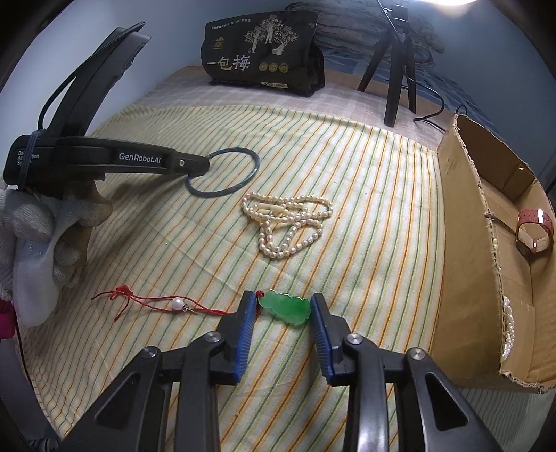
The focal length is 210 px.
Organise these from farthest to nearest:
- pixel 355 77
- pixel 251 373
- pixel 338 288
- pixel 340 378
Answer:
pixel 355 77
pixel 338 288
pixel 251 373
pixel 340 378

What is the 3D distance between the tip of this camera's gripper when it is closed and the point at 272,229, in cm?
4.9

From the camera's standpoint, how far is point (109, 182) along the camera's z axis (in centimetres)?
19.1

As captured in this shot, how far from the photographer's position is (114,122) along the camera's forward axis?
283 millimetres

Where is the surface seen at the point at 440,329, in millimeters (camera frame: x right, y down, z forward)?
(100, 55, 97)

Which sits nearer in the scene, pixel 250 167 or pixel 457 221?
pixel 457 221

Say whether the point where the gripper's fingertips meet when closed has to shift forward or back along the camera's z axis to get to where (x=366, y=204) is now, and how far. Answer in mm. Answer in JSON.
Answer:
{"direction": "forward", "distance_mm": 28}

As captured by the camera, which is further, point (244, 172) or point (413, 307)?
point (244, 172)

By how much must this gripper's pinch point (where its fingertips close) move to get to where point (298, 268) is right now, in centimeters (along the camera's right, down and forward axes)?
(1.0, -2.0, 0.4)

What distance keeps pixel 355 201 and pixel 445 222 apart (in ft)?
0.280

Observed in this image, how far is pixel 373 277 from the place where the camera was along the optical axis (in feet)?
0.419

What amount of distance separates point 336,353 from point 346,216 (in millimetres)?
105

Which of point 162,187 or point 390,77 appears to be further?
point 390,77

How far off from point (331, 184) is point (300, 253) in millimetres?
70

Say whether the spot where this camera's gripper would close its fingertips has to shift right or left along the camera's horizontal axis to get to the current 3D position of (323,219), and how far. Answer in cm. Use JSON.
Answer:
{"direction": "right", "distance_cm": 2.9}

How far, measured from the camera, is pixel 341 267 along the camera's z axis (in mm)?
132

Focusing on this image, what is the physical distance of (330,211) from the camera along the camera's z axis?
5.97 inches

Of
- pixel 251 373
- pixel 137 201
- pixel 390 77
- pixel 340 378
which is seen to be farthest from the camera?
pixel 390 77

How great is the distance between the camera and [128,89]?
31.1 cm

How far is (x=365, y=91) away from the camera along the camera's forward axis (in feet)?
0.973

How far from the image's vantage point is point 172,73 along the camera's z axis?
398 millimetres

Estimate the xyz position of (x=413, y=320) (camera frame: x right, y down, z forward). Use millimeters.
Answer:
(85, 50, 111)

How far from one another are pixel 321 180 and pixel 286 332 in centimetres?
12.1

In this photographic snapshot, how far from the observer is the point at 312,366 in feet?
0.340

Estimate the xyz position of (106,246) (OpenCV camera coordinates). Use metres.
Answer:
(-0.160, 0.004, 0.148)

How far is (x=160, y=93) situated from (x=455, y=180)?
55.4 cm

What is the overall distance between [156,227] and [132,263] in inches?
1.41
